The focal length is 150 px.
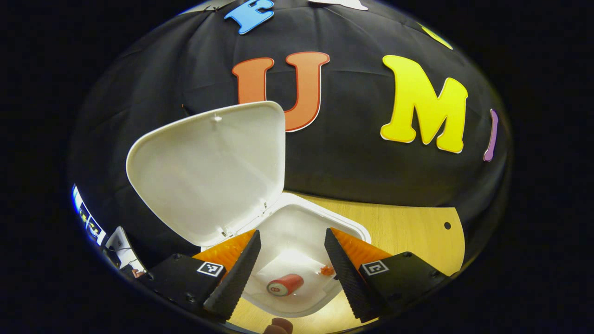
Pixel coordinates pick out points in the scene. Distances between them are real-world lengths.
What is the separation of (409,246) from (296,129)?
0.600m

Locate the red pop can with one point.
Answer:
(284, 284)

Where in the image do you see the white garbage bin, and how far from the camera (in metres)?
[345,225], 0.193 metres

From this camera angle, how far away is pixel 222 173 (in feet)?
0.495

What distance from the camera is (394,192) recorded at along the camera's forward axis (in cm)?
45.0

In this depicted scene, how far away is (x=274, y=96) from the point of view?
1.234 feet

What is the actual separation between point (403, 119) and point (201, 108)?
679mm

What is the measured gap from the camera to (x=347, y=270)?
2.90 inches

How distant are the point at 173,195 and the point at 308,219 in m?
0.208

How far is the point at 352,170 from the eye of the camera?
0.436m

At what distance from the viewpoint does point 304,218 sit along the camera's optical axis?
24.9 centimetres

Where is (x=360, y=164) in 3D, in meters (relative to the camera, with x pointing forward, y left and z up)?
(0.418, -0.197, 0.020)

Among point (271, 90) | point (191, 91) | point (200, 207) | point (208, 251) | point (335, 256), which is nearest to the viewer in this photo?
point (208, 251)

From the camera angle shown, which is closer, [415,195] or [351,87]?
[351,87]

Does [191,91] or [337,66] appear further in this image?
[191,91]

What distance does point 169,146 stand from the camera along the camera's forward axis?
0.090 m

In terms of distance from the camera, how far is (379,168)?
0.404 meters

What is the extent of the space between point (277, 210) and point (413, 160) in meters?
0.420

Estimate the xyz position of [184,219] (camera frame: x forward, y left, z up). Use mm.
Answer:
(126, 126, -64)
